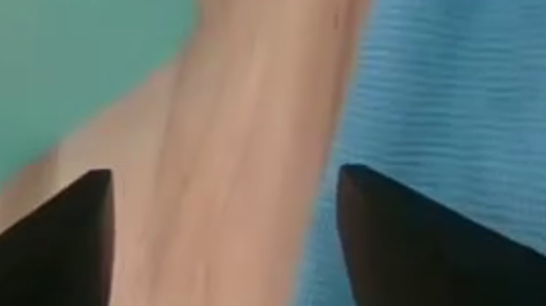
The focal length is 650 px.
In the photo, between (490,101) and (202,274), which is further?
(202,274)

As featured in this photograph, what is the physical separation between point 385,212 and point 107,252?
0.04 meters

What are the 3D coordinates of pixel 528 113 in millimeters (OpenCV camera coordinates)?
(51, -8, 142)

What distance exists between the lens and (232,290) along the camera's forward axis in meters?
0.18

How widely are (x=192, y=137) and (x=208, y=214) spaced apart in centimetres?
2.3

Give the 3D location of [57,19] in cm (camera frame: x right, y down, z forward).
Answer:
(-5.7, -3.5, 16.3)

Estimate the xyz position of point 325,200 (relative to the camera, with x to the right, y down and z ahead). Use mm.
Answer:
(11, 11, 159)

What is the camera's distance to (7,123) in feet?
0.65

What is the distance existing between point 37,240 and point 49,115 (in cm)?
13.8

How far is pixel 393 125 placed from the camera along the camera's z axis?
15.2 cm

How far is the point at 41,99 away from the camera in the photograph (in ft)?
0.64

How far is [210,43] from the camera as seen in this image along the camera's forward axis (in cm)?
19.2

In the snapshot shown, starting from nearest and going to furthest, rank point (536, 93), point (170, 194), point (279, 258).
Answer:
point (536, 93) < point (279, 258) < point (170, 194)

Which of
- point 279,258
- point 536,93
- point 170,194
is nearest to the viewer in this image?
point 536,93

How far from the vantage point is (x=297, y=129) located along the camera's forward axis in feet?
0.56

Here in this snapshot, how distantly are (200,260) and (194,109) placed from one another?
1.70 inches

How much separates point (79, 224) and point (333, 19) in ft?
0.36

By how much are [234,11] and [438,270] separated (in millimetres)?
127

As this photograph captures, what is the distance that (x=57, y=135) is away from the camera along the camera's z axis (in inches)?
8.59

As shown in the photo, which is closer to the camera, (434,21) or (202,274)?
(434,21)

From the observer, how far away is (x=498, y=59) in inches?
5.78

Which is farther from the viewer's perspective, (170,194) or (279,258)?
(170,194)

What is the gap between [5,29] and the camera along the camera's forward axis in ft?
0.51
